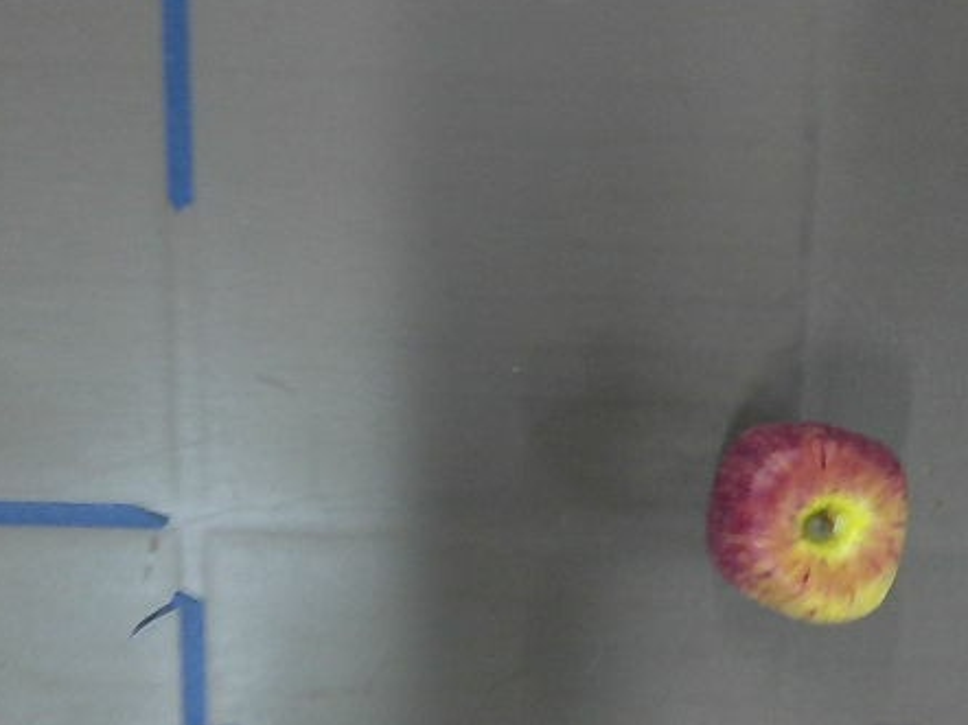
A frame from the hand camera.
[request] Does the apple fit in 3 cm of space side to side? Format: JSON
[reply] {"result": false}
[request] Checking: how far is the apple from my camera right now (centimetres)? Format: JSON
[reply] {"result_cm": 34.1}
